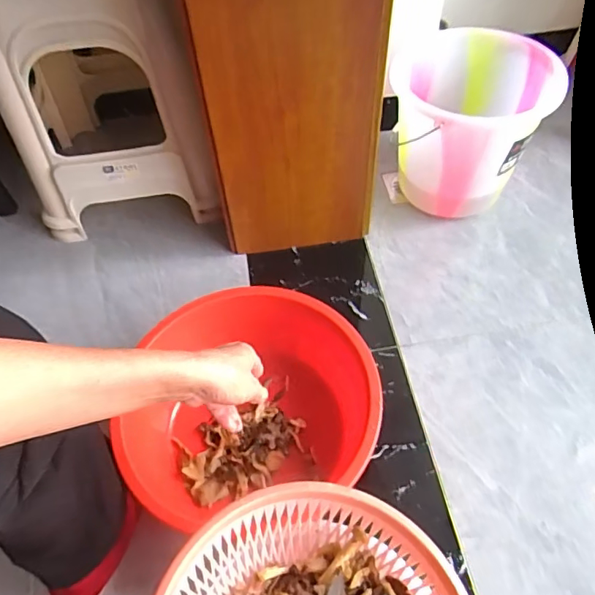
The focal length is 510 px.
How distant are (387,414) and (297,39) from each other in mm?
588

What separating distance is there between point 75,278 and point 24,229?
19.8 centimetres

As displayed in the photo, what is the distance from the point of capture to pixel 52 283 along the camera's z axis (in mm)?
1034

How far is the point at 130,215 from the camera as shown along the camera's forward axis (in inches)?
43.48

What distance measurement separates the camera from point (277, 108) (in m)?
0.772

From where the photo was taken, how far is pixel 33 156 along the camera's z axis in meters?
0.963

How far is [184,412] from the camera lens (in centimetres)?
83.7

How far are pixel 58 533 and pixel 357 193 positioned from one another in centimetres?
70.8

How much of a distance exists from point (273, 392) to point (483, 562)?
1.231 ft

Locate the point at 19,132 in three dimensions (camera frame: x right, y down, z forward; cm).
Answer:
(-51.0, -30.2, 93.5)

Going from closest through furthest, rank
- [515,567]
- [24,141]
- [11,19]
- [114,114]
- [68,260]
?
[515,567], [11,19], [24,141], [68,260], [114,114]

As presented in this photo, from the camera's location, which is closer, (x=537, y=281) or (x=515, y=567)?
(x=515, y=567)

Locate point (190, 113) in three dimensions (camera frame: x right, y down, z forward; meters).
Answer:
(-0.193, -0.331, 0.917)

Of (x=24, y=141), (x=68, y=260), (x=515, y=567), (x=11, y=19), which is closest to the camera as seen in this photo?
(x=515, y=567)

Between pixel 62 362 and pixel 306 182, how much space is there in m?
0.633

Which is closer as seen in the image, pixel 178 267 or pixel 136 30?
pixel 136 30

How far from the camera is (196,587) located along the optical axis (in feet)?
1.573

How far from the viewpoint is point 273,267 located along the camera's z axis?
1039mm

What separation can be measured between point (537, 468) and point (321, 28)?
72.0 cm

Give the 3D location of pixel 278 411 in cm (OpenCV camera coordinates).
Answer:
(-3.0, 18.6, 83.5)

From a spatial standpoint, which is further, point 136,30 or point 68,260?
point 68,260

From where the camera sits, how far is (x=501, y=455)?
0.788 meters

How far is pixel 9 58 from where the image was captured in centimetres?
79.9
